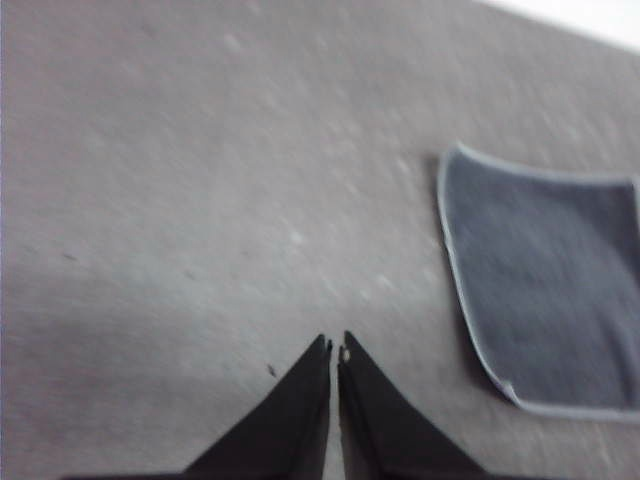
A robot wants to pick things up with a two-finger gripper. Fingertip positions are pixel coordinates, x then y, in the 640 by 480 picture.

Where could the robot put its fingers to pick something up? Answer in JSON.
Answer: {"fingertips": [[460, 369], [512, 368]]}

